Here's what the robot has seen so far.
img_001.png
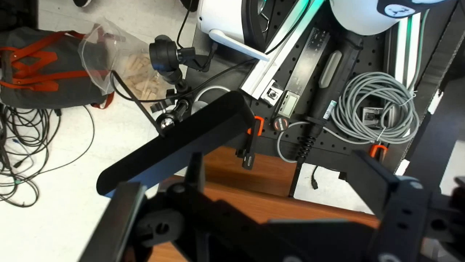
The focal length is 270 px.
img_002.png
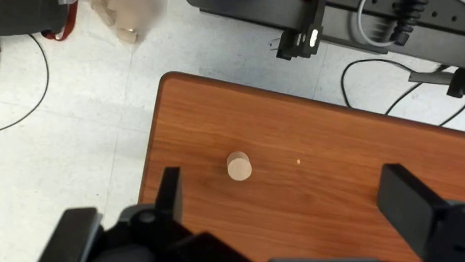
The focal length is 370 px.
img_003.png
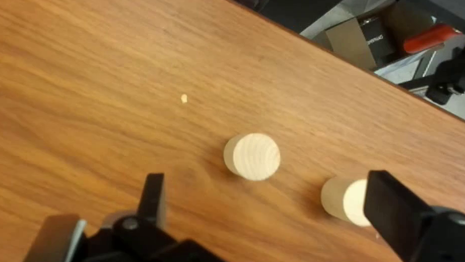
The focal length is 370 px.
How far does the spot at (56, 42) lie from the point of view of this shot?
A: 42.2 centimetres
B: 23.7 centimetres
B
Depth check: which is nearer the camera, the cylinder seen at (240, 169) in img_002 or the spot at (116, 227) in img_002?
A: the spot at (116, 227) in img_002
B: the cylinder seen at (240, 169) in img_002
A
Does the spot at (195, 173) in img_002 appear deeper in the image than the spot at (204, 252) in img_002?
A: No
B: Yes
B
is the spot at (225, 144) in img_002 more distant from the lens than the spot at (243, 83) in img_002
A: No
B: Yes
A
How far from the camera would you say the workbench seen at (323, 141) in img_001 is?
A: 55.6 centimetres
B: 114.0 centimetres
A
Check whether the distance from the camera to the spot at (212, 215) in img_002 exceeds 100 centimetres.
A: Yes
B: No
B
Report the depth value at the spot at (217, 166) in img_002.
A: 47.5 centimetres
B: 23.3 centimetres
A
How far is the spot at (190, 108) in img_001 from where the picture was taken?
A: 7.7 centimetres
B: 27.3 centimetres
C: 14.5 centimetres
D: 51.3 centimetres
D
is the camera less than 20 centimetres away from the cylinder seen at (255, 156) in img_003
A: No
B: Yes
A
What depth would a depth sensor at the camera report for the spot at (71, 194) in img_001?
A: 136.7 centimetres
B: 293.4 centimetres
A
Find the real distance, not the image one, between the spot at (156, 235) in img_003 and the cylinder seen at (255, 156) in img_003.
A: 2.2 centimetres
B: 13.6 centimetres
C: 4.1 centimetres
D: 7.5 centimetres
B
